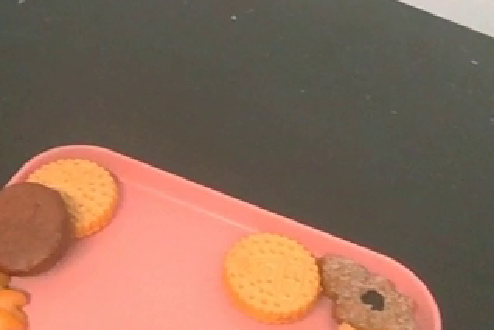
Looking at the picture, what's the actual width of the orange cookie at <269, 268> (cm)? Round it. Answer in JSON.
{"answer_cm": 4}
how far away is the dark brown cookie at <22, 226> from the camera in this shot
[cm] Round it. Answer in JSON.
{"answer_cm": 31}
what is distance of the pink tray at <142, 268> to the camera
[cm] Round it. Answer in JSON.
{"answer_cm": 33}
